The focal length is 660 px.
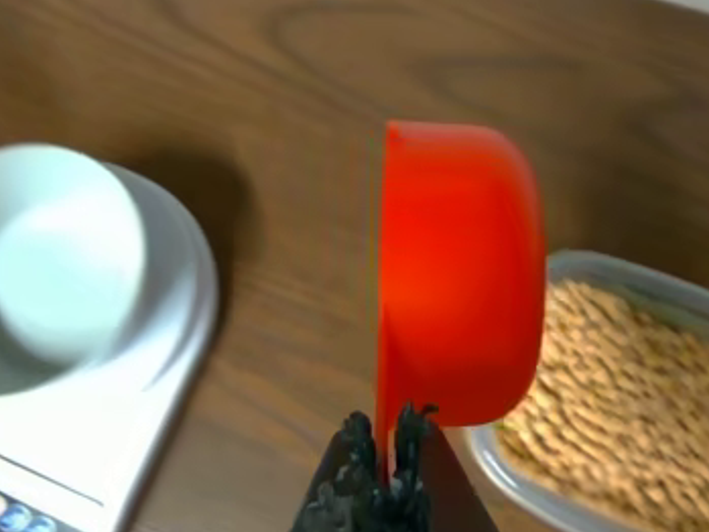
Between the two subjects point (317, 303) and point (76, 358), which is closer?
point (76, 358)

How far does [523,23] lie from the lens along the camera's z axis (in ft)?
1.415

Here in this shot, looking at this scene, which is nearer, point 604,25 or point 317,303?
point 317,303

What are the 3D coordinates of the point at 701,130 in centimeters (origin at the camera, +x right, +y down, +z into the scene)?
(21.8, -8.5, 40.4)

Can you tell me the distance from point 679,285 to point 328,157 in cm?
21.1

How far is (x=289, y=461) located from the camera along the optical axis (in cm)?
35.5

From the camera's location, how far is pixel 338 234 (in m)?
0.392

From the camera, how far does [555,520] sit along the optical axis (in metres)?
0.275

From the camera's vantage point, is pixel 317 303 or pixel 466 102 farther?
pixel 466 102

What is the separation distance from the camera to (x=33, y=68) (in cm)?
43.2

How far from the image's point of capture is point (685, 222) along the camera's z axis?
1.270 ft

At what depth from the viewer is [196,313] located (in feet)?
1.148

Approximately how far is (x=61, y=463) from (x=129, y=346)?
0.229 ft

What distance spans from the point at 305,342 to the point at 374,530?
12.00 inches

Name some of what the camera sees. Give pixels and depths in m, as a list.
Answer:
- red scoop (460, 275): 0.103 m

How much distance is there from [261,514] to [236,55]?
281mm

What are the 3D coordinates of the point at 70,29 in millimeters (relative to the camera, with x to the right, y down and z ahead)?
(-191, -160, 439)

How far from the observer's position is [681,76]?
1.366 ft
